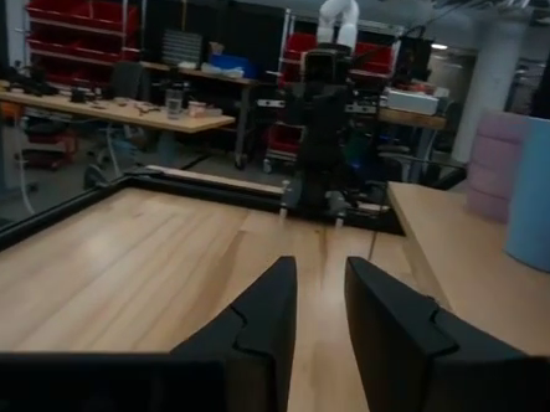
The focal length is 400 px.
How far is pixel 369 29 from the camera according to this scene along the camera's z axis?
4301mm

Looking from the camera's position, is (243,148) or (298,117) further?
(243,148)

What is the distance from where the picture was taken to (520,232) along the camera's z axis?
0.948 feet

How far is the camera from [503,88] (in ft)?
14.953

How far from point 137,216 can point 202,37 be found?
163.53 inches

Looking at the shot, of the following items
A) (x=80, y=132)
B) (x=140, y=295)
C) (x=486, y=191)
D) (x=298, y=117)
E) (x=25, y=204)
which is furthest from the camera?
(x=80, y=132)

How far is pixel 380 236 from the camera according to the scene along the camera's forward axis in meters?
0.742

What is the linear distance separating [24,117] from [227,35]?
218.0cm

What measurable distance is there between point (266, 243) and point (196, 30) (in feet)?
14.506

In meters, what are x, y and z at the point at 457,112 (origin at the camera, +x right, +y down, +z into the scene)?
(2.163, -1.110, 4.679)

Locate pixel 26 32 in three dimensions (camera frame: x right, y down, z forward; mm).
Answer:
(-2617, -1827, 4326)

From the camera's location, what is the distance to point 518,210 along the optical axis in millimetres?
291

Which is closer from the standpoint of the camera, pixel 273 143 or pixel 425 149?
pixel 425 149

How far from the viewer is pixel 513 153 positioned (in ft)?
1.195

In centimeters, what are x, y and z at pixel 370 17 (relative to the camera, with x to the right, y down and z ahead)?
(113.4, -222.8, 472.5)

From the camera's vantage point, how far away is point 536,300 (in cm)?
23.8

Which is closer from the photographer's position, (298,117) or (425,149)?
(298,117)

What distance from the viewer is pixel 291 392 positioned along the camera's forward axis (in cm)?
34.0

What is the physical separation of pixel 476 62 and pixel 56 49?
464.3cm

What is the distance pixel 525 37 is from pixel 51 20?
5198mm

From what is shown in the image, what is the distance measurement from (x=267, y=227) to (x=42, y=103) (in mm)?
1962

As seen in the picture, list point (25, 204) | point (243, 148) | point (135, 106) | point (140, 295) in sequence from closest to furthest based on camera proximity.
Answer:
point (140, 295) < point (135, 106) < point (25, 204) < point (243, 148)

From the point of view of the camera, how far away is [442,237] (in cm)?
32.8
